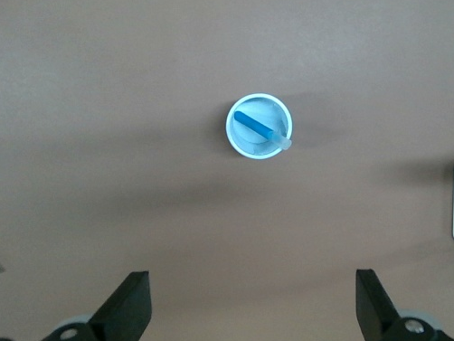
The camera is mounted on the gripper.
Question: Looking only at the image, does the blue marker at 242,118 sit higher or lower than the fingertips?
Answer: higher

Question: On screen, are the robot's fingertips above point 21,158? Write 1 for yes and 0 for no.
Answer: 0

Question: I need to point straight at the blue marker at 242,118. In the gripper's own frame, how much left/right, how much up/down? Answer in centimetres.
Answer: left 3.7 centimetres and up 6.6 centimetres

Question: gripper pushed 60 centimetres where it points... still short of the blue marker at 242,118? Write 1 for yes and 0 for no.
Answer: 0

